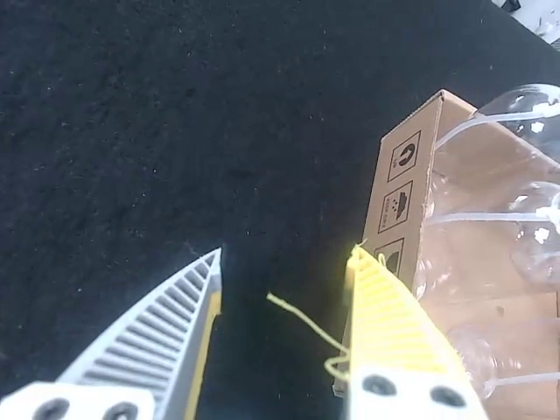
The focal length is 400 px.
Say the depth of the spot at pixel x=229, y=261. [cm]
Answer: 18.1
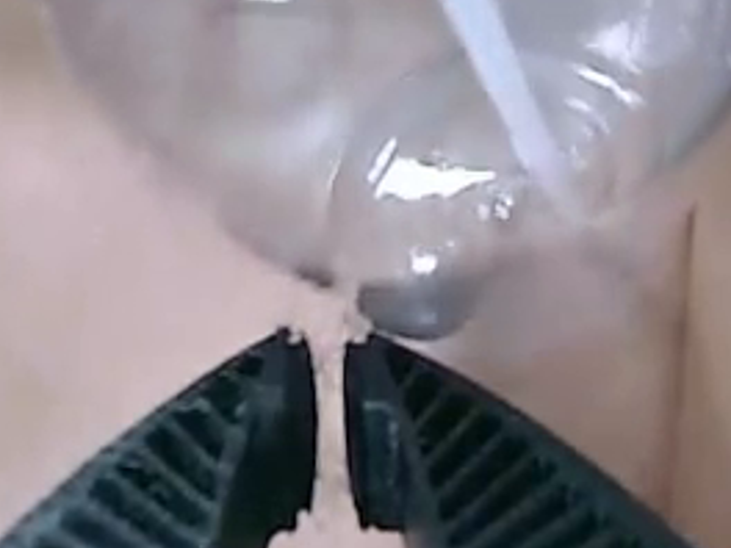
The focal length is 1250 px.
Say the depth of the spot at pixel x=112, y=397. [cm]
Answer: 15.4
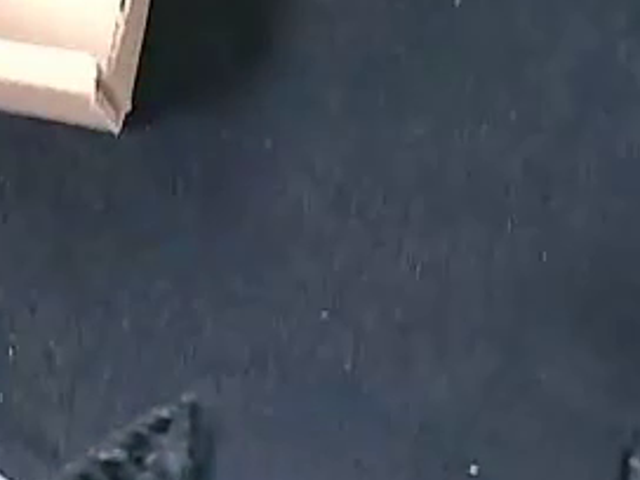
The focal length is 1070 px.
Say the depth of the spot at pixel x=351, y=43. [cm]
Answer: 23.9
